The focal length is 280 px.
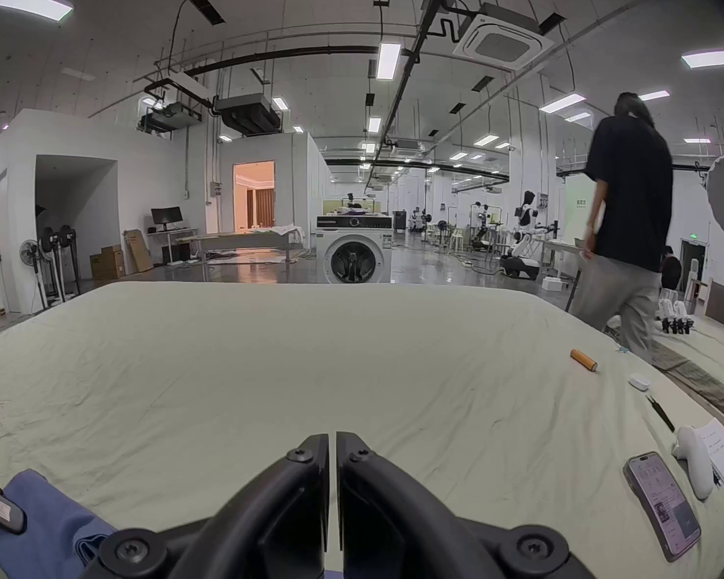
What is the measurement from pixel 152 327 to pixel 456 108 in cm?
1022.3

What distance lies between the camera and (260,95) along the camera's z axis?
470.6 cm

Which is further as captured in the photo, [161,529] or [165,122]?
[165,122]

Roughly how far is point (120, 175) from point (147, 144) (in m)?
1.13

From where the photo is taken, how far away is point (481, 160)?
7.82 metres

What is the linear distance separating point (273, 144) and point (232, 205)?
1.90 metres

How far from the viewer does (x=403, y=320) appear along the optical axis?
2.310ft

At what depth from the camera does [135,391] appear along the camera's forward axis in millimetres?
334

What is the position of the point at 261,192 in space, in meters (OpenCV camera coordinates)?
(-2.647, -2.668, 6.958)

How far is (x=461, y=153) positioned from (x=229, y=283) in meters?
8.64

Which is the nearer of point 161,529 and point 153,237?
point 161,529

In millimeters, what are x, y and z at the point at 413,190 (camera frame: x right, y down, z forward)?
(1536, -2928, 7856)

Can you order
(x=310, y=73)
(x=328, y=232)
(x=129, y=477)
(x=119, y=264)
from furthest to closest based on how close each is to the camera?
(x=310, y=73) > (x=119, y=264) > (x=328, y=232) > (x=129, y=477)

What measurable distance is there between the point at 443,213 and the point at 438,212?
16.5 cm

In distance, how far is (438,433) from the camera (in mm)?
314

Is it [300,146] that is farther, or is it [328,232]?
[300,146]

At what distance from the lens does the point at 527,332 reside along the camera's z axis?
0.64 meters

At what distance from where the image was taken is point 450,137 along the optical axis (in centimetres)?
777.4

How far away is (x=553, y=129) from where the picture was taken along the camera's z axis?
5550mm

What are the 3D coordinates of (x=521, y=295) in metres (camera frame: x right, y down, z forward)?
(0.656, 0.011, 1.039)

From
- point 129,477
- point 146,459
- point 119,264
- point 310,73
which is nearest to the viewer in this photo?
point 129,477

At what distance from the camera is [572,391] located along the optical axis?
385mm

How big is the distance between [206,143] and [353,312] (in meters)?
7.07
